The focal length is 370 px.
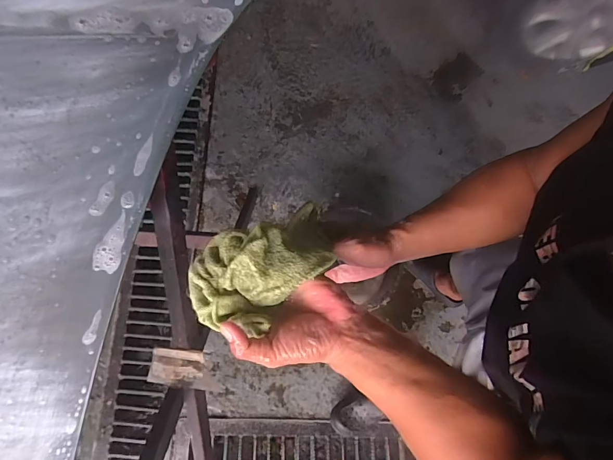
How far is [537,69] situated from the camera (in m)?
1.484

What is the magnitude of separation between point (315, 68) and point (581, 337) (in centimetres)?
153.7

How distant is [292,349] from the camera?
13.52 inches

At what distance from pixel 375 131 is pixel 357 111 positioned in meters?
0.111

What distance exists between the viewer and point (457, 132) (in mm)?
1502

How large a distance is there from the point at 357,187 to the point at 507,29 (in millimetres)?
786

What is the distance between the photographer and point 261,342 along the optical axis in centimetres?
34.8

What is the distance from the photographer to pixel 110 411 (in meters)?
1.237

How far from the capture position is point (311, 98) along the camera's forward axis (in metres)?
1.523

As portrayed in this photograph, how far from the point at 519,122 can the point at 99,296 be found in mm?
1678

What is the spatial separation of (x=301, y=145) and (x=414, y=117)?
1.583 feet

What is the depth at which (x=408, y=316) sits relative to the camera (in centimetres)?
131.2

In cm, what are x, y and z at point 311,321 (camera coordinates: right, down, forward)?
(0.5, 8.7, 35.6)

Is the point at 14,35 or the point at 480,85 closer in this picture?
the point at 14,35

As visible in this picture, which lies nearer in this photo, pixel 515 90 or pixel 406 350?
pixel 406 350

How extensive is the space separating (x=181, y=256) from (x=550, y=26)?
1492 mm

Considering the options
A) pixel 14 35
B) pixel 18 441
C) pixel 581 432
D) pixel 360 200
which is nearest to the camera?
pixel 581 432

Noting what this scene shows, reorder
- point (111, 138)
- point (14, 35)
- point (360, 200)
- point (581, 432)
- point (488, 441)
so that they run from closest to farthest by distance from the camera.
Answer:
1. point (581, 432)
2. point (488, 441)
3. point (111, 138)
4. point (14, 35)
5. point (360, 200)

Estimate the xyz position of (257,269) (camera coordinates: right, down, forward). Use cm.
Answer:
(-4.4, 3.6, 34.2)

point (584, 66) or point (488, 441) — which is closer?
point (488, 441)

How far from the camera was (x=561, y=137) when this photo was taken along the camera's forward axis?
0.419 metres

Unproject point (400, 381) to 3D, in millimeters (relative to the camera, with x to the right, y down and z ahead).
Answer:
(86, 139, 344)

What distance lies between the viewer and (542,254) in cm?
34.3
